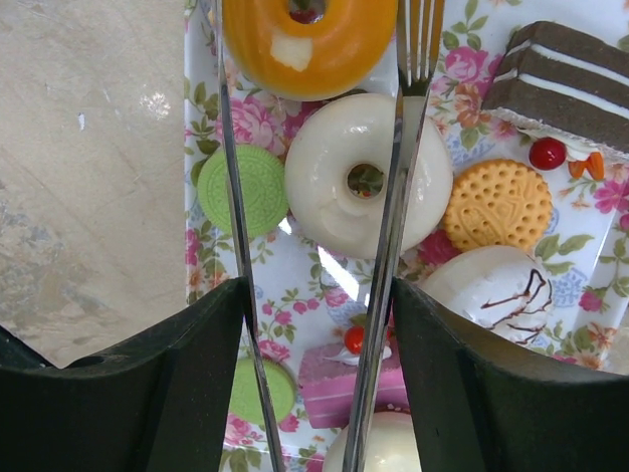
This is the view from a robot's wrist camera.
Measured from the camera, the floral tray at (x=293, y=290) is 21.2 cm away.
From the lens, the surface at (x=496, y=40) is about 16.5 cm away.
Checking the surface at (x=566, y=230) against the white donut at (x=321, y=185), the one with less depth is the white donut at (x=321, y=185).
